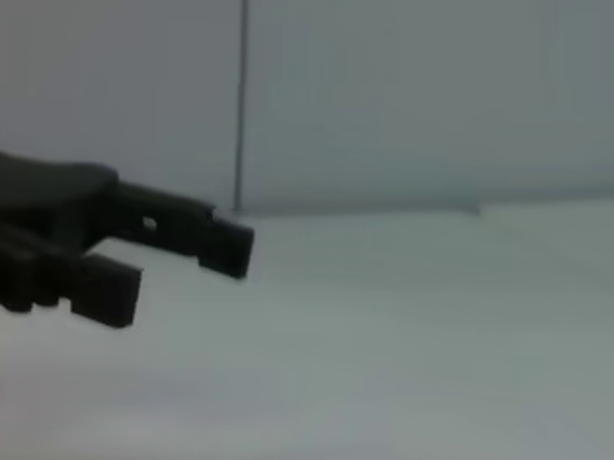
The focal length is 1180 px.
the camera and the spot at pixel 488,225 more than 200 cm apart? (yes/no)
Answer: no
Compute the depth of the spot at pixel 59,316 in camera coordinates. I need it in centimeters. Number only.
Answer: 67
What distance is the spot at pixel 398,215 from the camera at (centimeters)? Number only.
Answer: 94
How far from the camera would you say the spot at pixel 277,34 is (centimeters)? Number only.
Answer: 87
Is the spot at pixel 476,384 nearer the camera than the spot at pixel 264,108, or is it the reverse?
Answer: spot at pixel 476,384
How much distance lies between the spot at pixel 264,108 and the spot at pixel 398,215, point to point (centimeters)? Number only.
Answer: 14
what depth is the spot at pixel 599,320 at
I need it in centimeters. Number only.
Answer: 71
